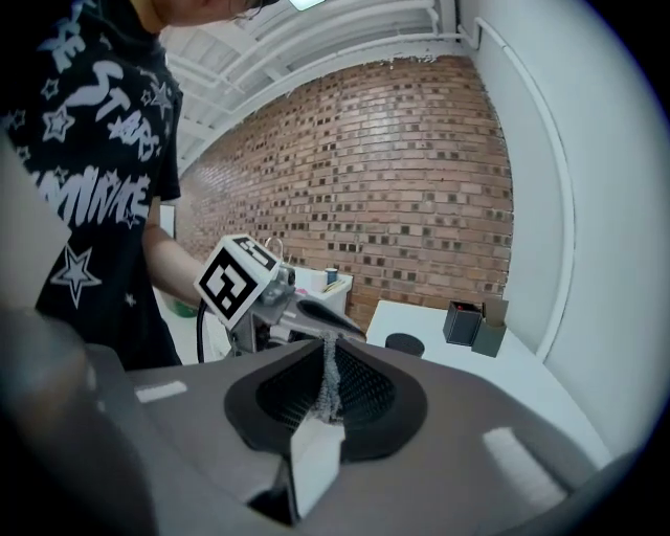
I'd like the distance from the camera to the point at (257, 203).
121.0 cm.

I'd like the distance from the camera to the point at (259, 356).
7.0 cm.

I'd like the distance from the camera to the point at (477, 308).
37.4 cm.

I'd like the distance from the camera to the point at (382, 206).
78.3 cm.

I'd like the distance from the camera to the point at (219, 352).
95.3 cm.

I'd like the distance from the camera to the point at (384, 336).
45.1 cm.

